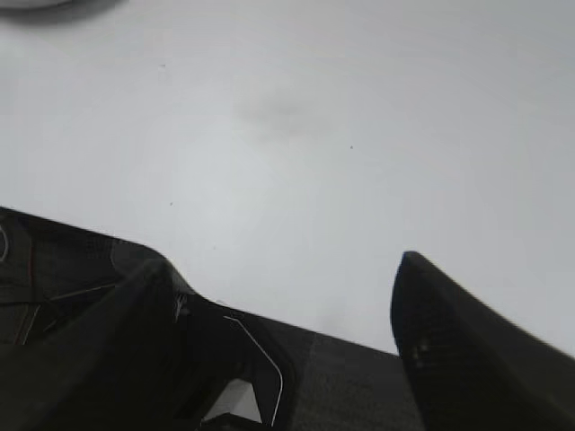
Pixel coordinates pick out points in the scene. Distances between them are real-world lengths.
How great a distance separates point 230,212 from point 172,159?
0.189 feet

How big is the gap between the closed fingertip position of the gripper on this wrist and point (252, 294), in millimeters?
160

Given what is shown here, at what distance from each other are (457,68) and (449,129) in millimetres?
43

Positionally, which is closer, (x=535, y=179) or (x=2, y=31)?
(x=535, y=179)

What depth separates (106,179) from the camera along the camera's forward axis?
1.010 ft

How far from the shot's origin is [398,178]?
11.08 inches

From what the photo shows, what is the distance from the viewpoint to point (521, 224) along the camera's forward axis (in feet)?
0.877

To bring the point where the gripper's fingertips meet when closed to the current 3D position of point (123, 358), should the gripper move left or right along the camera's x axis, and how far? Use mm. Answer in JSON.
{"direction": "left", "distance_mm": 31}

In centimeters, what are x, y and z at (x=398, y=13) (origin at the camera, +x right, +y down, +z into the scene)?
(7.5, -12.9, 30.8)

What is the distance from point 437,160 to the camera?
11.06 inches

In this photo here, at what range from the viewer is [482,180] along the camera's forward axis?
275mm

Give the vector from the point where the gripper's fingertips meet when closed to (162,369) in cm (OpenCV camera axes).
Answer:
(-3.1, 1.7, -1.1)

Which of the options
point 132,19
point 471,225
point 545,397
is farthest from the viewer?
point 132,19

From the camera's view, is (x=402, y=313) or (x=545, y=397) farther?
(x=402, y=313)

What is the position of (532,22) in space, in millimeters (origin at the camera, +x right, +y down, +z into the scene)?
(162, -118, 296)

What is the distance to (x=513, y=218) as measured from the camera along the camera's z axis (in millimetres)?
269

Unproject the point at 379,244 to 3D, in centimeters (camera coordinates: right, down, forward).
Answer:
(5.6, 2.8, 27.3)

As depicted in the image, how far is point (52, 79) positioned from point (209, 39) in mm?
122

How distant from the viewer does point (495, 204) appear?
27.1 cm

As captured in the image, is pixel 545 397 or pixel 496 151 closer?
pixel 545 397

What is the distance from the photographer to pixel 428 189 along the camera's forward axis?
27.8 cm

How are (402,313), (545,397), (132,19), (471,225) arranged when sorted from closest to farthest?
(545,397), (402,313), (471,225), (132,19)

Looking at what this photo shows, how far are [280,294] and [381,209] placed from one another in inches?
3.24

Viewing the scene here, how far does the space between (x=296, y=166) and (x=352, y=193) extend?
0.042 meters

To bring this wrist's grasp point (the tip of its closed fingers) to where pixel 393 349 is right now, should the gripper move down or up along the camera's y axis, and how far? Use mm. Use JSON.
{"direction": "down", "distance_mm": 63}

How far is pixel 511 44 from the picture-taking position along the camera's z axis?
0.971 ft

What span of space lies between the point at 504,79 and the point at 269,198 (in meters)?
0.172
